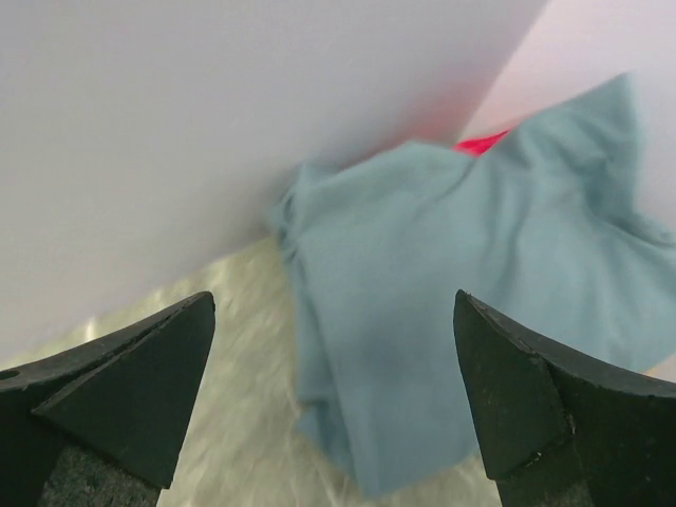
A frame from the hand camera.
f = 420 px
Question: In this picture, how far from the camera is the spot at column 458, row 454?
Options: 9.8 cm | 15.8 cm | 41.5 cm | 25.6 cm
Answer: 25.6 cm

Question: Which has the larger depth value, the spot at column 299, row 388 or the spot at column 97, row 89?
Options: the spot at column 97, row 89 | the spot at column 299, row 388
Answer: the spot at column 299, row 388

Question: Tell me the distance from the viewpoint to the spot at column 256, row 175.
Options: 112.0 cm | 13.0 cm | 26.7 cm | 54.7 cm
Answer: 26.7 cm

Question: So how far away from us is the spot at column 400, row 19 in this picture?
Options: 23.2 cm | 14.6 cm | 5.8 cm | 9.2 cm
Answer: 23.2 cm

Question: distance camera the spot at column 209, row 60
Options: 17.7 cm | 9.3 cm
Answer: 17.7 cm

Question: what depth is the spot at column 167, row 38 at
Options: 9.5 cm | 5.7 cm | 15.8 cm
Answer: 15.8 cm

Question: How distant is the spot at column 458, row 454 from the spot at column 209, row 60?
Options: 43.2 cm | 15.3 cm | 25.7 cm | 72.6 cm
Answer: 25.7 cm

